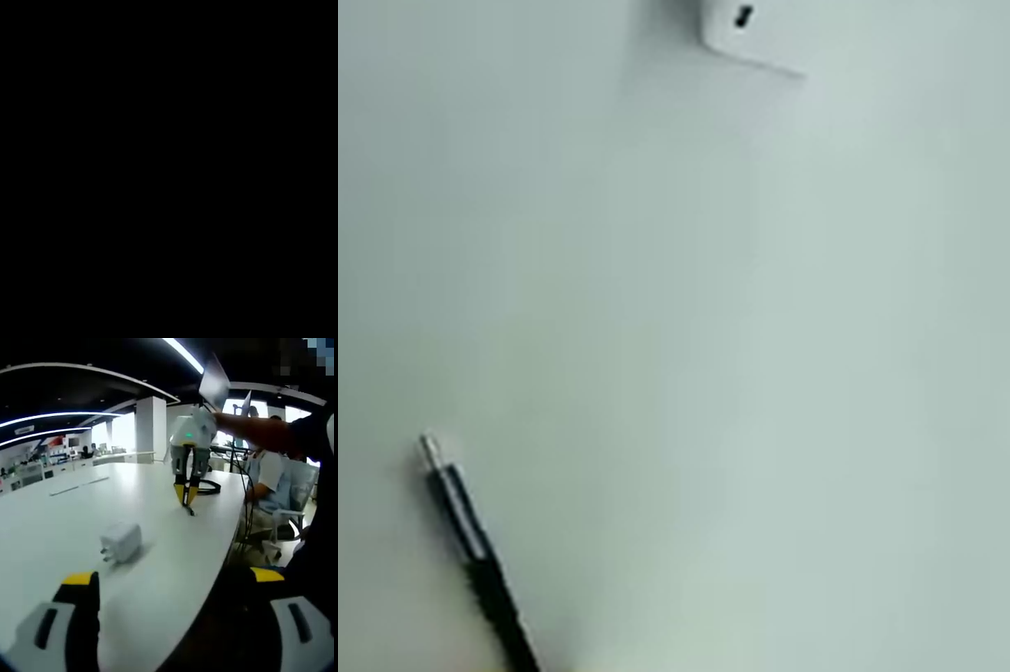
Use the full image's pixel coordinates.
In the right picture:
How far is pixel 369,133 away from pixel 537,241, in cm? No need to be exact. 5
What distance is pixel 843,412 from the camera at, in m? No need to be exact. 0.16
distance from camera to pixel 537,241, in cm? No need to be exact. 15
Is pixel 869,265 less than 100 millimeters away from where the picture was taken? no
